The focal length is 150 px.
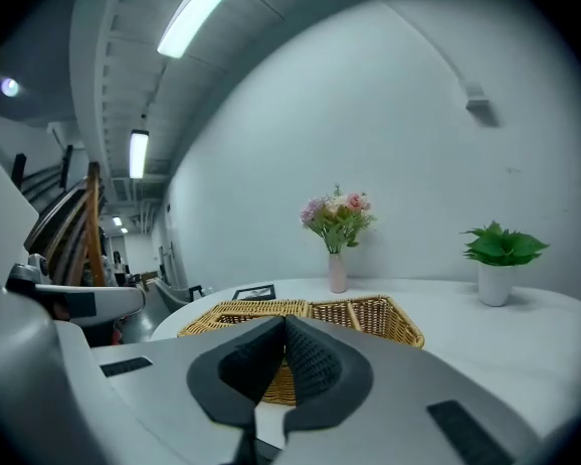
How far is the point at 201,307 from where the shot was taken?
0.469 metres

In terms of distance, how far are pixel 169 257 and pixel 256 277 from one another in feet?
11.207

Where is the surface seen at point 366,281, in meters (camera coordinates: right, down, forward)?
(0.281, 0.177, 0.514)

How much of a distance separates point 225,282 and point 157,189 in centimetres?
357.0

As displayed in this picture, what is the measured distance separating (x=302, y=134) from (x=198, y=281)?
2.018m

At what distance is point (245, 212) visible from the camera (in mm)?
956

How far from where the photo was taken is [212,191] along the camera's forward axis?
1.235m

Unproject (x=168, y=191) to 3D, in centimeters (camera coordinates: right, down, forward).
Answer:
(-249.5, -86.9, 256.2)

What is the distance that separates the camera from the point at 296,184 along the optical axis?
701 millimetres

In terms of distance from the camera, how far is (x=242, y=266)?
104.0 cm

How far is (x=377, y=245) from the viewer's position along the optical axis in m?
0.509

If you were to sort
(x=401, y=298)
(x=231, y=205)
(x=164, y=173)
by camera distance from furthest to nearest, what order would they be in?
(x=164, y=173) → (x=231, y=205) → (x=401, y=298)

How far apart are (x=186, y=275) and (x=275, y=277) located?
2.159 meters

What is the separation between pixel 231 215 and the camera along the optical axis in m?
1.064

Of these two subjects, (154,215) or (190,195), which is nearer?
(190,195)

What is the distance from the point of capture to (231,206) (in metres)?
1.057

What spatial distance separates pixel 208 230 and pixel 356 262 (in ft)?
4.321

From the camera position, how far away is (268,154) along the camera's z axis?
789 millimetres

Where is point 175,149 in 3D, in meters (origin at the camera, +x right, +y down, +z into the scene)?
(-2.028, -1.511, 2.131)

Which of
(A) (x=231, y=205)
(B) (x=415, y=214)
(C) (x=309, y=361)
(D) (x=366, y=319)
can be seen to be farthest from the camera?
(A) (x=231, y=205)

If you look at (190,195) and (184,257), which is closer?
(190,195)

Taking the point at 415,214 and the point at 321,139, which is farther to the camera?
the point at 321,139

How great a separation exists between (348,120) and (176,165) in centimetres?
273.4
